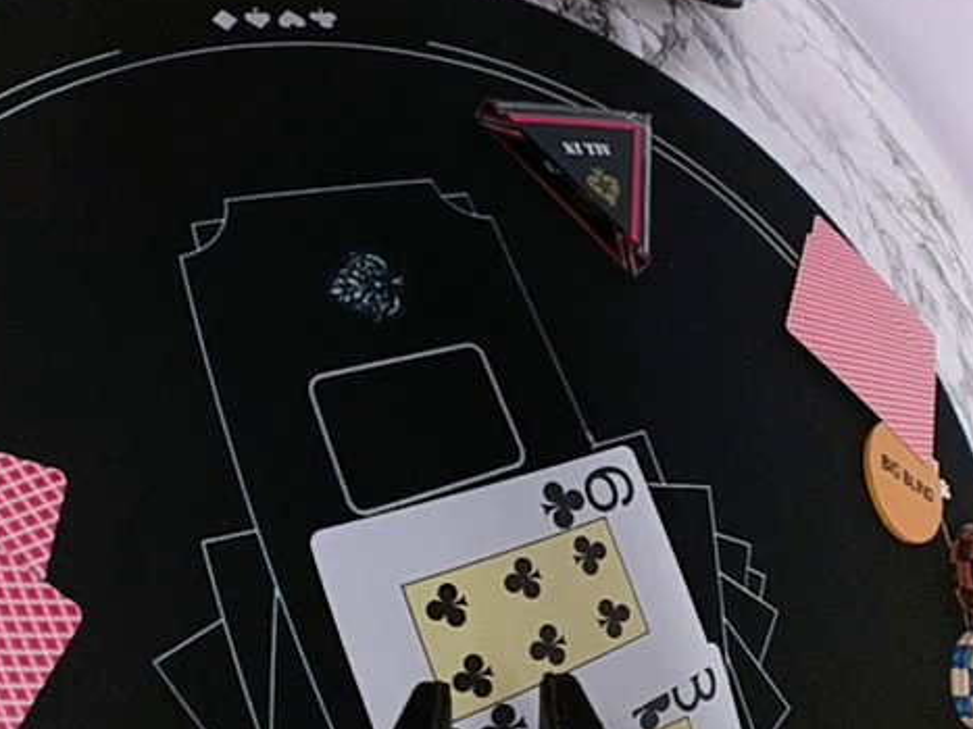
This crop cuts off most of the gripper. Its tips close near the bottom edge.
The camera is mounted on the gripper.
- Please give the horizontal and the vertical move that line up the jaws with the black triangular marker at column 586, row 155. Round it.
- right: 1 inch and up: 2 inches
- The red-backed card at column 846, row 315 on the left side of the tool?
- no
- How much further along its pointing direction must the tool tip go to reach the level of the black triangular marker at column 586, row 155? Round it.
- approximately 6 inches
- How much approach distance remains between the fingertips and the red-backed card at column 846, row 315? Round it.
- approximately 7 inches
